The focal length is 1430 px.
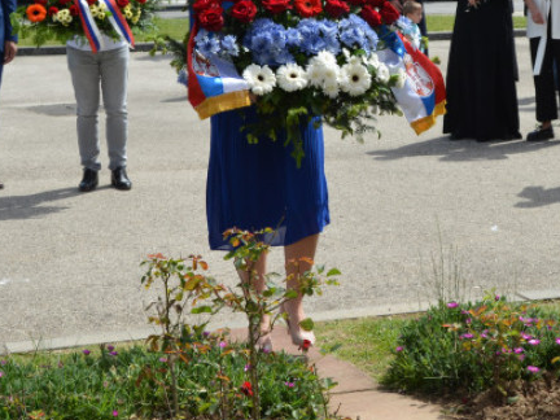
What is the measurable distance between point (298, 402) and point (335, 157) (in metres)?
7.13

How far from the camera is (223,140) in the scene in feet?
19.6

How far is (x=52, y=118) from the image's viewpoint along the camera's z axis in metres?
14.6

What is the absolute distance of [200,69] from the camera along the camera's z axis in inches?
222

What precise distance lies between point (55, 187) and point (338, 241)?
2967 mm

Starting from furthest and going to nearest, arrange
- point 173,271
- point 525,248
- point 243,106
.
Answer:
point 525,248 → point 243,106 → point 173,271

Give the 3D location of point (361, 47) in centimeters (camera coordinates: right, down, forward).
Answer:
(33, -66, 578)

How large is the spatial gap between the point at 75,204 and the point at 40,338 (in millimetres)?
4475

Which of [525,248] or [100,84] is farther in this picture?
[100,84]

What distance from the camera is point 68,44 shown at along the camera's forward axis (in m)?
10.7

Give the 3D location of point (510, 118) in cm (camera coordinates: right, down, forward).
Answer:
(205, -81, 1267)

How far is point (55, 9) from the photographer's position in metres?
10.3

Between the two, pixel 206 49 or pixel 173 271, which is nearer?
pixel 173 271

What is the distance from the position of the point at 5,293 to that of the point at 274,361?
291cm

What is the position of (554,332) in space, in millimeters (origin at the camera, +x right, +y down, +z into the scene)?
(1090, 489, 5681)

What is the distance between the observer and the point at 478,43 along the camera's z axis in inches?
501

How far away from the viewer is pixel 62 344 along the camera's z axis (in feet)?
21.0

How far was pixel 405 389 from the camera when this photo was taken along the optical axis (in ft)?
18.6

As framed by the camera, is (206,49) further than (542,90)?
No

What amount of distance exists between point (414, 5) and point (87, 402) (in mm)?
6848

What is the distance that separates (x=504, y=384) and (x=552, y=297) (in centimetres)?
163

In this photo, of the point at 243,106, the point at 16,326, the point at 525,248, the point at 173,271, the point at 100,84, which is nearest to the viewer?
the point at 173,271

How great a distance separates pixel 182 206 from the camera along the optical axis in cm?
985
